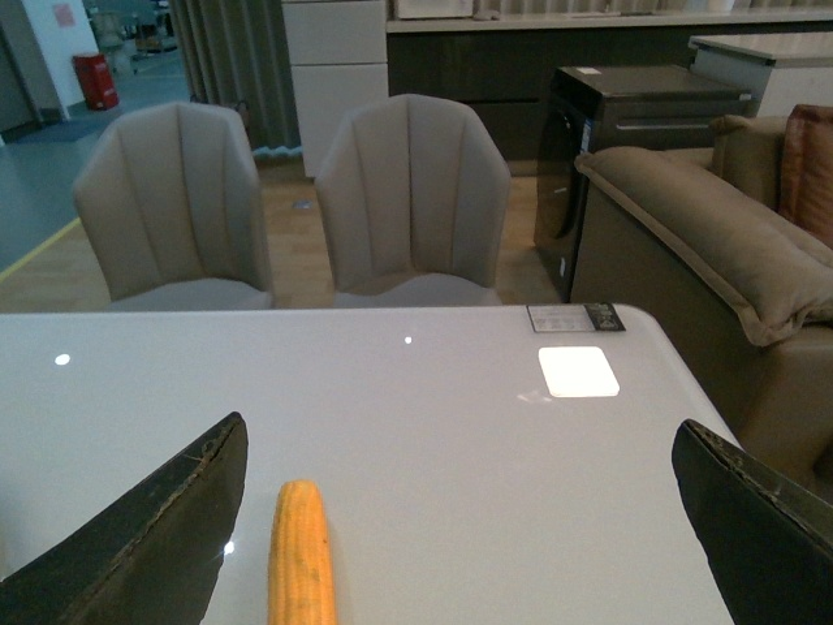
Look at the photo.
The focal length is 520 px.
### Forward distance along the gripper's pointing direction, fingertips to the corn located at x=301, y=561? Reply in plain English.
0.169 metres or so.

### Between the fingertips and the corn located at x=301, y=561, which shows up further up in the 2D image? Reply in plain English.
In the 2D image, the fingertips appear further up.

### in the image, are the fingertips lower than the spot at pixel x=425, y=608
No.

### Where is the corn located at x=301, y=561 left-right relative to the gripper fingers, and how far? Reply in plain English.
0.096 metres to the left.

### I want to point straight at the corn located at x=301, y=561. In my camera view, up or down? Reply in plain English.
Down in the wrist-cam view.

